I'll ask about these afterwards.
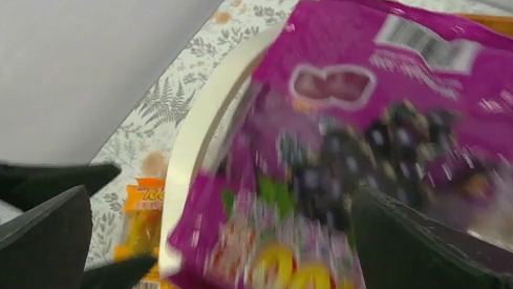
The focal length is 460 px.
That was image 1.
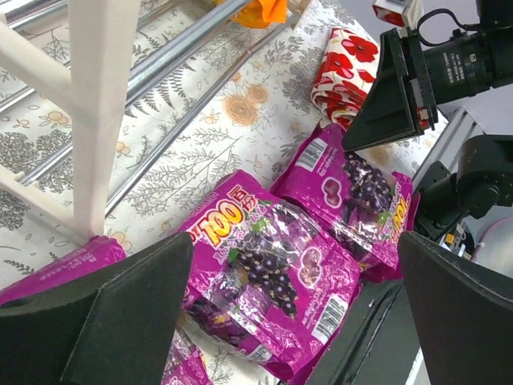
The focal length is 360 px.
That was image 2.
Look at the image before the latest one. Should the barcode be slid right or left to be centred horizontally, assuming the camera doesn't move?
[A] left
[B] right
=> A
